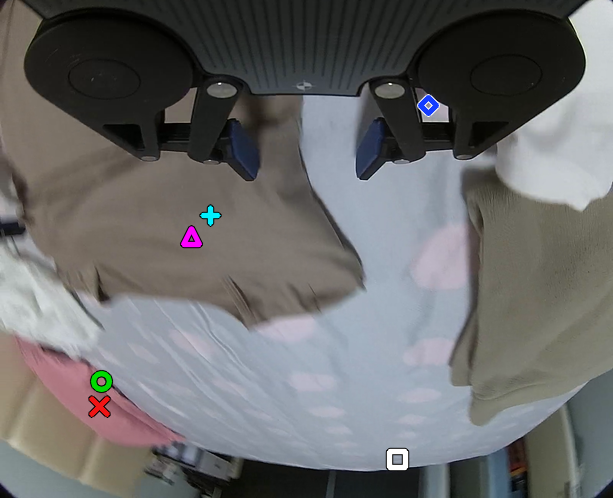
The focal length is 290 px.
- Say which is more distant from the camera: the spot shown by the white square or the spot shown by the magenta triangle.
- The spot shown by the white square
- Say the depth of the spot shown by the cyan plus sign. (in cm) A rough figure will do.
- ~21 cm
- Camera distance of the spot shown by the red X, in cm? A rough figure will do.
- ~71 cm
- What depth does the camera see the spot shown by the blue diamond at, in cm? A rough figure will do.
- ~15 cm
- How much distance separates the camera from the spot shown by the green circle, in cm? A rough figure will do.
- ~71 cm
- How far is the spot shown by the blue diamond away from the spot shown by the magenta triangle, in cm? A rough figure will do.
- ~21 cm
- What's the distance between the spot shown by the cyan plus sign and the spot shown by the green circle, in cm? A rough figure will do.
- ~93 cm
